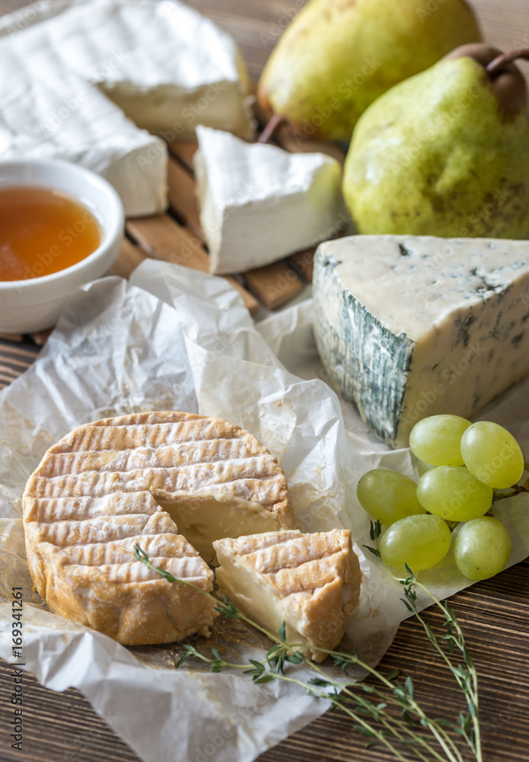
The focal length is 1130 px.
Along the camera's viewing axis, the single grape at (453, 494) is 0.354 m out.
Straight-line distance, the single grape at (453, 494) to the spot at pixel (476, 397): 0.062 m.
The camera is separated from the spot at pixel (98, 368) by 0.409 m.
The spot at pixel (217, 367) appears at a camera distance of 0.393 m.
